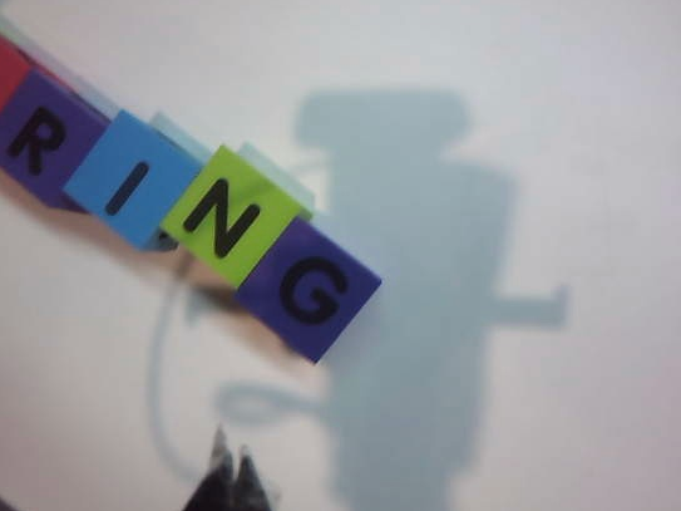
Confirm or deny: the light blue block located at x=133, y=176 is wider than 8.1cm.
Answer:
Nope
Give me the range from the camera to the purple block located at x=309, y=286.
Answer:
It's roughly 26cm from the lens.
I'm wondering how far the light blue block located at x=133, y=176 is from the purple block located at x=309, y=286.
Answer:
Somewhere around 10cm.
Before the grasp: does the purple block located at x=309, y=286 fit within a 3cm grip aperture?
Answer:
Nope
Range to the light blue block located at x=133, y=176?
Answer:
Its depth is about 27cm.
